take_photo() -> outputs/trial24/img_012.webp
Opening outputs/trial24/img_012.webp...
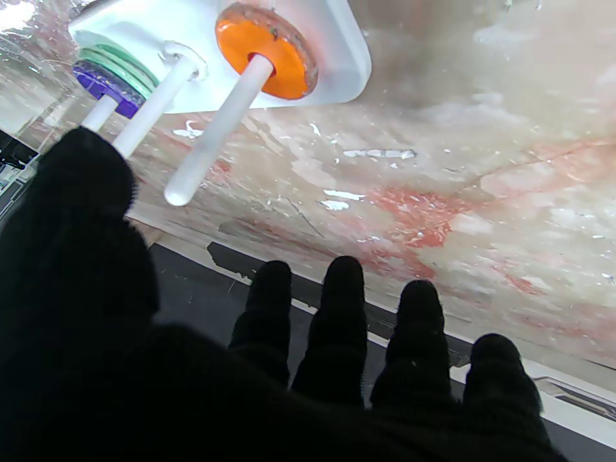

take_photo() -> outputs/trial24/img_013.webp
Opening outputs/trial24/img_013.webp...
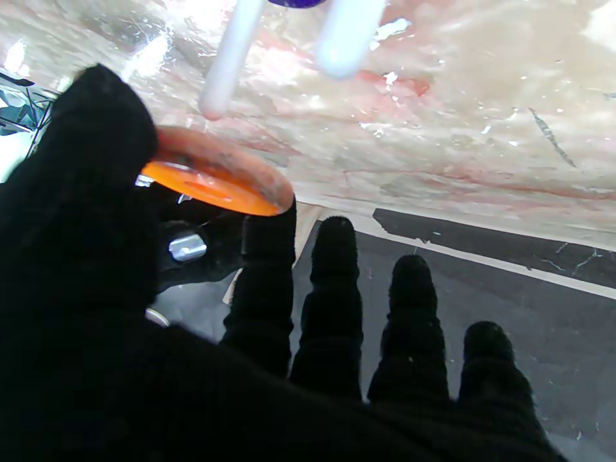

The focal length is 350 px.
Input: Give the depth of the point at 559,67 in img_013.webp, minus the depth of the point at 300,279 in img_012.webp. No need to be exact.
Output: -0.49m
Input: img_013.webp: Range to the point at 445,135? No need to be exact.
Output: Roughly 0.29m
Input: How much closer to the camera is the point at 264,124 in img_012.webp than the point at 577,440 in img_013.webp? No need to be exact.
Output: 0.12m
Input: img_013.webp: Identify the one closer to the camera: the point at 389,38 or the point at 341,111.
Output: The point at 389,38
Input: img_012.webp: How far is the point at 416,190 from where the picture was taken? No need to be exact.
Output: Roughly 0.25m
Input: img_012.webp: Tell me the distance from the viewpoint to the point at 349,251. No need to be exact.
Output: Roughly 0.45m
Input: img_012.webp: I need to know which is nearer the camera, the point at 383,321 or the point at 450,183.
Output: The point at 450,183
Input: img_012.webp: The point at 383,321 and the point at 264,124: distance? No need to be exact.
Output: Roughly 0.43m
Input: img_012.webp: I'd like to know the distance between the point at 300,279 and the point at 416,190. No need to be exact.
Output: Roughly 0.44m
